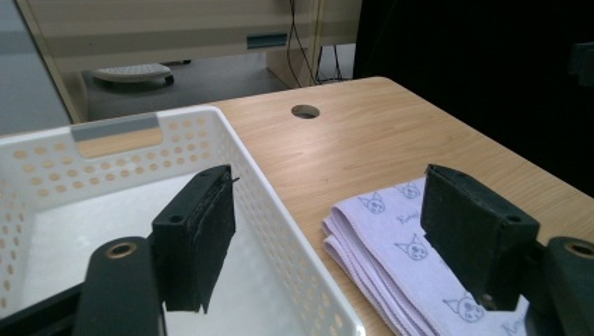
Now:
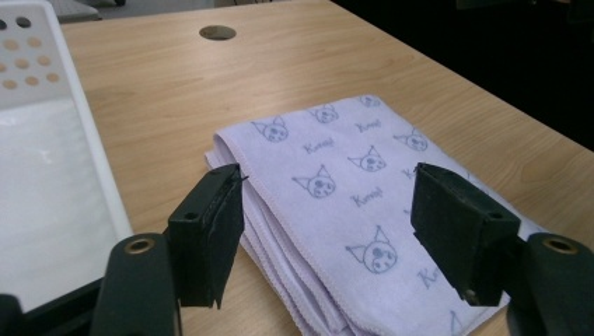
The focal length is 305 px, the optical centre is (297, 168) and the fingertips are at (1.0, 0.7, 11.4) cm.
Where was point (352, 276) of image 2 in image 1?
[451, 322]
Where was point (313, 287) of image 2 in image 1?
[424, 329]
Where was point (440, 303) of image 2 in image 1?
out of view
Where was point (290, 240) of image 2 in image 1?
[402, 292]
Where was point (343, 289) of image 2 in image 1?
[447, 331]
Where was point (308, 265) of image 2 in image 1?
[418, 312]
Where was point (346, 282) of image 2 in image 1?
[448, 326]
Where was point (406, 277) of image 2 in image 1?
[493, 328]
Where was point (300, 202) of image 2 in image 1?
[404, 263]
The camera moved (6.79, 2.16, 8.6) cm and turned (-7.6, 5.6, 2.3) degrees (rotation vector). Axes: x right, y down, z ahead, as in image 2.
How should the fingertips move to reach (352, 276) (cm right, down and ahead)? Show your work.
Same point in image 1: (451, 322)
Lens distortion: small
With the camera's turn undone = (451, 322) rotated by (7.6, -5.6, -2.3) degrees = (413, 264)
Disparity in x = 413 − 352 = 61 px
Pixels from centre = 413 − 297 = 116 px
Depth = (focal length × move right − pixels from centre × move ahead) ÷ disparity = (305 × 6.79 − 116 × 8.6) ÷ 61 = (2070.95 − 997.6) ÷ 61 = 1073.35 ÷ 61 = 17.6 cm
Right of the camera = (x − centre x) × depth ÷ focal length = (352 − 297) × 17.6 ÷ 305 = 3.2 cm
Down from the camera = (y − centre y) × depth ÷ focal length = (276 − 168) × 17.6 ÷ 305 = 6.2 cm
Offset = (right, down, depth) − fingertips = (3.2, 6.2, 17.6) − (1.0, 0.7, 11.4) = (2.2, 5.5, 6.2) cm
If I closed now, would that point be between the fingertips? no
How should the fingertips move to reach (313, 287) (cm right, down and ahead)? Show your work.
Same point in image 1: (424, 329)
Lens distortion: small
With the camera's turn undone = (424, 329) rotated by (7.6, -5.6, -2.3) degrees = (389, 272)
Disparity in x = 389 − 313 = 76 px
Pixels from centre = 389 − 297 = 92 px
Depth = (focal length × move right − pixels from centre × move ahead) ÷ disparity = (305 × 6.79 − 92 × 8.6) ÷ 76 = (2070.95 − 791.2) ÷ 76 = 1279.75 ÷ 76 = 16.8 cm
Right of the camera = (x − centre x) × depth ÷ focal length = (313 − 297) × 16.8 ÷ 305 = 0.9 cm
Down from the camera = (y − centre y) × depth ÷ focal length = (287 − 168) × 16.8 ÷ 305 = 6.6 cm
Offset = (right, down, depth) − fingertips = (0.9, 6.6, 16.8) − (1.0, 0.7, 11.4) = (-0.1, 5.9, 5.4) cm
If I closed now, would that point be between the fingertips? no
